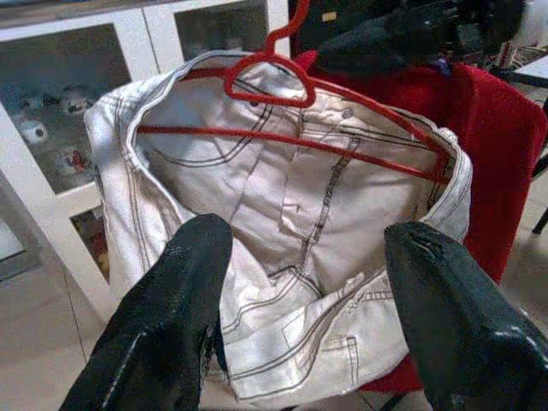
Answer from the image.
Verify: the spot at 206,363 has smaller depth from the camera than the spot at 430,84. -> Yep
Relative to the camera, is the spot at 266,82 farther off than the spot at 299,319? -> Nope
How far would I have to move to get from the spot at 305,142 to the spot at 266,82 in a straight line in meters? -> The straight-line distance between the spot at 305,142 and the spot at 266,82 is 0.069 metres.
Depth estimate for the spot at 247,239, please. Use meters. -> In camera coordinates, the spot at 247,239 has a depth of 0.439 metres.
How far is the spot at 299,319 located from the spot at 143,17 in meters? -> The 3D distance between the spot at 299,319 and the spot at 143,17 comes to 0.680 metres.
Need depth of the spot at 143,17 from the camera. Use meters. -> From the viewpoint of this photo, the spot at 143,17 is 0.703 metres away.
Along the viewing direction, how far away is the spot at 305,142 in meters? -> From where the picture was taken, the spot at 305,142 is about 0.337 metres away.
